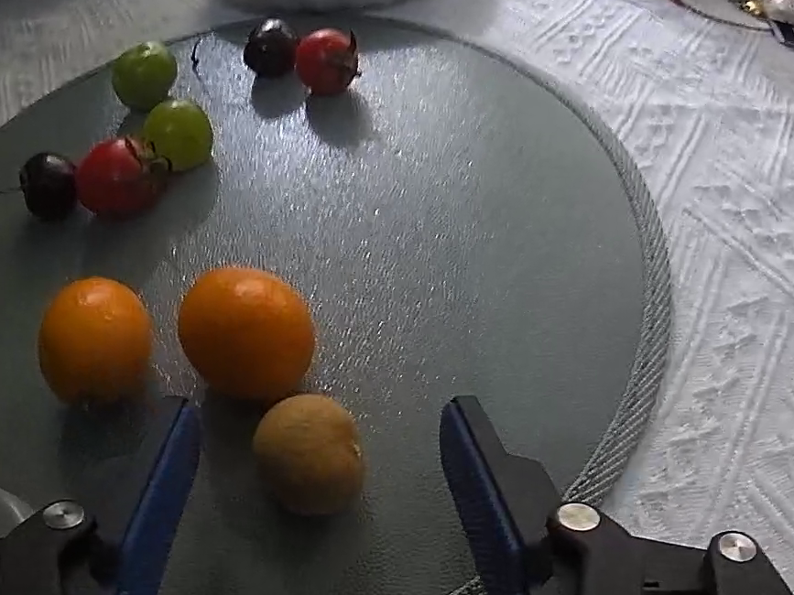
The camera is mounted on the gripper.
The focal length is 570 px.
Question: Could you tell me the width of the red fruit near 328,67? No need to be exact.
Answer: 1 inch

